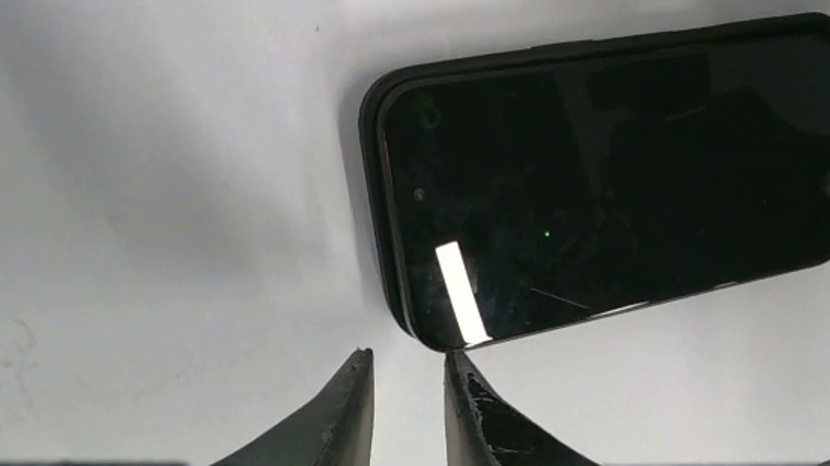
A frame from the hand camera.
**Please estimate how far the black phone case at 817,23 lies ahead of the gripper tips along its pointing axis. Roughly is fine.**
9 cm

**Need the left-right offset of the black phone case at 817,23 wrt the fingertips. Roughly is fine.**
right by 12 cm

